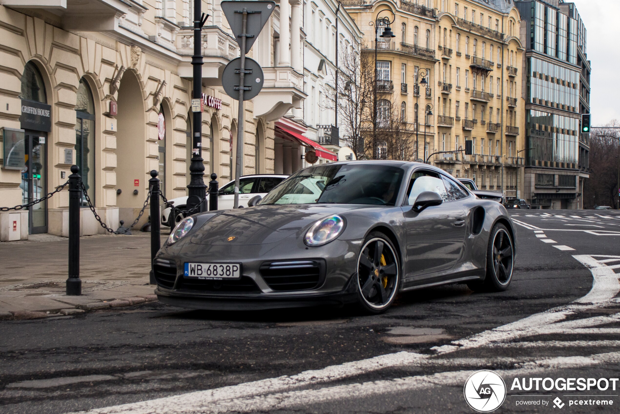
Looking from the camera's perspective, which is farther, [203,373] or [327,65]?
[327,65]

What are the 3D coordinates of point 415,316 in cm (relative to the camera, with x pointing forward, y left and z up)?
(586, -80, -83)

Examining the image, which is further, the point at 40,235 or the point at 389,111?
the point at 389,111

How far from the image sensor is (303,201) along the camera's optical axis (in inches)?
265

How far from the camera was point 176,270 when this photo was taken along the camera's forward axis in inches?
233

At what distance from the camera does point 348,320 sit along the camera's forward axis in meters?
5.60

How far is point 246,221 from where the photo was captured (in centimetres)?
613

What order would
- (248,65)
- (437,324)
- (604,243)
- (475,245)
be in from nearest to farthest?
(437,324) < (475,245) < (248,65) < (604,243)

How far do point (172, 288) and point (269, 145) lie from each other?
2718 cm

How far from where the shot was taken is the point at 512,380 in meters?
3.77

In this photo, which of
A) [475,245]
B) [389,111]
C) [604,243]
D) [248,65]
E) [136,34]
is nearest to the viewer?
[475,245]

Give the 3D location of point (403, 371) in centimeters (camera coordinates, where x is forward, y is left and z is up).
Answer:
(396, -48, -84)

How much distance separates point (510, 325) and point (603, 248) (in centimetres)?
908

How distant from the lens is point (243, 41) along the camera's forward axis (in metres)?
9.62

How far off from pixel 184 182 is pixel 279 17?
13.2 metres

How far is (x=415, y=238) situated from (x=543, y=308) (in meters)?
1.18

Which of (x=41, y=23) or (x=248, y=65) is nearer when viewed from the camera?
(x=248, y=65)

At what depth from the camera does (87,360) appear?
4355 millimetres

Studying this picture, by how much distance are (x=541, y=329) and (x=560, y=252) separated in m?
7.93

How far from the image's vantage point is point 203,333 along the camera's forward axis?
5.18 m

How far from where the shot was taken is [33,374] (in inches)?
159

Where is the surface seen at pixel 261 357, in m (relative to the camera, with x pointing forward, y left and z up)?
(4.33, 0.27, -0.84)

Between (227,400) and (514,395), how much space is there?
1315 mm
